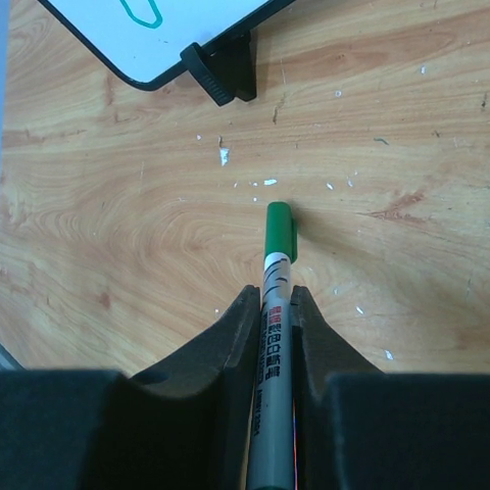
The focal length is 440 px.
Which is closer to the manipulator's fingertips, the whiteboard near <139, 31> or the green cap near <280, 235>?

green cap

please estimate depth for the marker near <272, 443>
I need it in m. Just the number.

0.088

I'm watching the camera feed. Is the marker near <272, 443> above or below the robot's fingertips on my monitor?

below

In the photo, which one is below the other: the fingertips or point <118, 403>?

point <118, 403>

